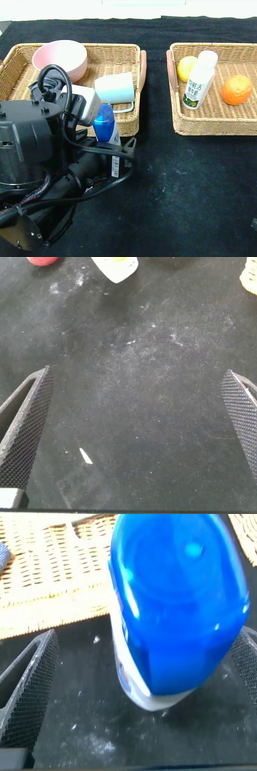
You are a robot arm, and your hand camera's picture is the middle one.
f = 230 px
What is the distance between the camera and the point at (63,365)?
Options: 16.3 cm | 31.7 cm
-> 31.7 cm
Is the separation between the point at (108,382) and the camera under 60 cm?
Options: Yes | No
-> Yes
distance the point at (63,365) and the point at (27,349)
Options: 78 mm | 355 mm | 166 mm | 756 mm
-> 78 mm
